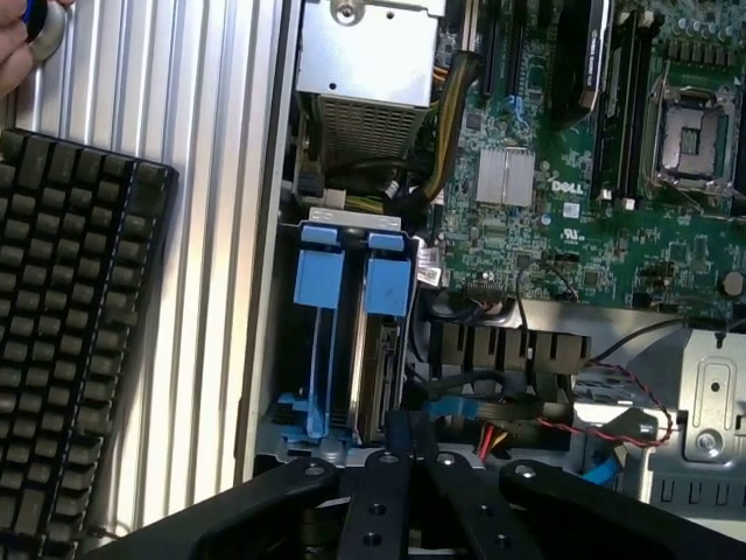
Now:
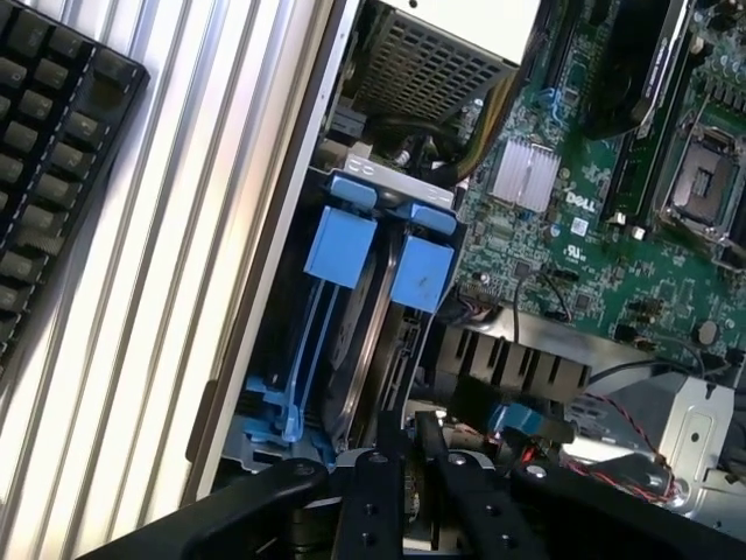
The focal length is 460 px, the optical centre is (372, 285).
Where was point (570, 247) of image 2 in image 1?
[566, 231]
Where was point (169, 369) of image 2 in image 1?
[236, 402]
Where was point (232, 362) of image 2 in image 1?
[249, 383]
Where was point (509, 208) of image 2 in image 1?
[498, 208]
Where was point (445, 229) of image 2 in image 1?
[397, 247]
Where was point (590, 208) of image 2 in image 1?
[578, 191]
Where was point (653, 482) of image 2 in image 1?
[644, 429]
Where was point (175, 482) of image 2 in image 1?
hidden
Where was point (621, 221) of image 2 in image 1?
[608, 196]
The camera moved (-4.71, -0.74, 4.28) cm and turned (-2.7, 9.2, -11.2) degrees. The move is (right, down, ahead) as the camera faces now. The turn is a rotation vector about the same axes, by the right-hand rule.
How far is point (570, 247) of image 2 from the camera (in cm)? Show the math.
In image 1: (566, 231)
Lens distortion: small
Without the rotation = (566, 231) rotated by (2.7, -9.2, 11.2) degrees = (493, 242)
Shift in x = 493 - 570 = -77 px
Pixels from centre = 493 - 372 = 121 px
Depth = (focal length × move right - pixels from centre × move ahead) / shift = (460 × (-4.71) - 121 × 4.28) / (-77) = (-2166.6 - 517.88) / (-77) = -2684.48 / (-77) = 34.9 cm
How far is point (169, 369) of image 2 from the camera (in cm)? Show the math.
In image 1: (236, 402)
Lens distortion: small
Without the rotation = (236, 402) rotated by (2.7, -9.2, 11.2) degrees = (133, 349)
Shift in x = 133 - 169 = -36 px
Pixels from centre = 133 - 372 = -239 px
Depth = (focal length × move right - pixels from centre × move ahead) / shift = (460 × (-4.71) - (-239) × 4.28) / (-36) = (-2166.6 - (-1022.92)) / (-36) = -1143.68 / (-36) = 31.8 cm
